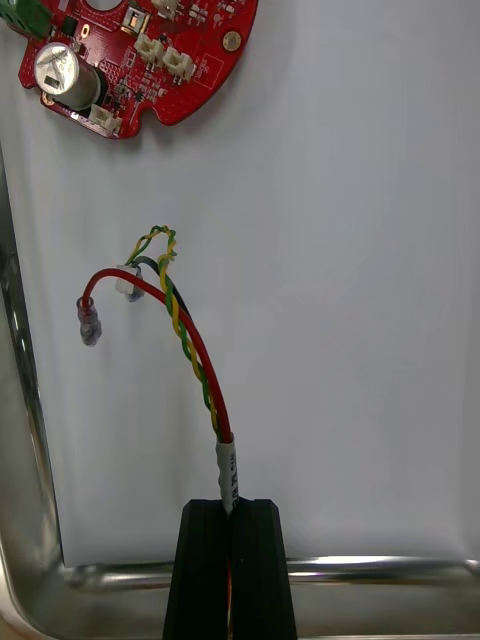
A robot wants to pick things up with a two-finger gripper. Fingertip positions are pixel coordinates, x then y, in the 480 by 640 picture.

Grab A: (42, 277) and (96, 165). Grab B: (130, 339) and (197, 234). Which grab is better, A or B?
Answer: B

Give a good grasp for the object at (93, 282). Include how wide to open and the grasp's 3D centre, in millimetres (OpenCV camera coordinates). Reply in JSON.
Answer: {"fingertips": [[69, 256], [259, 333]], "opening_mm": 80, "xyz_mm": [-26, -9, 154]}

